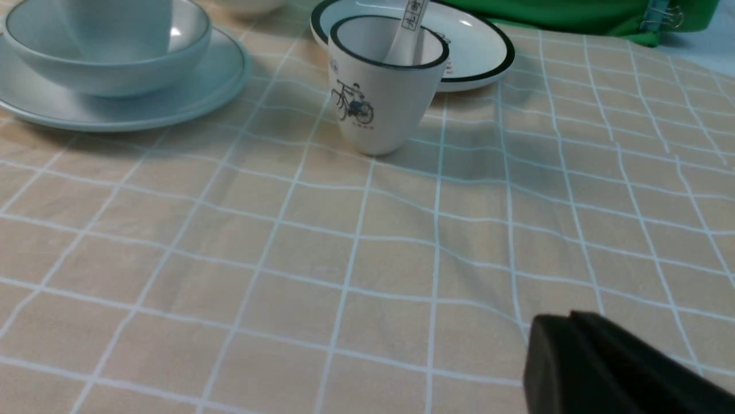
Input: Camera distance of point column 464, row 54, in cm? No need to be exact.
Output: 51 centimetres
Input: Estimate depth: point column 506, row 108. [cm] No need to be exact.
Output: 45 centimetres
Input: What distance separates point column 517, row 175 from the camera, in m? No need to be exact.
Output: 0.38 metres
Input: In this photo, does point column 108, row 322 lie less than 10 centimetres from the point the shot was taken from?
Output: no
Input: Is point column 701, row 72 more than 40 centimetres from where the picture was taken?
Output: yes
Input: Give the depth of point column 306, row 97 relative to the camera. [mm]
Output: 416 millimetres
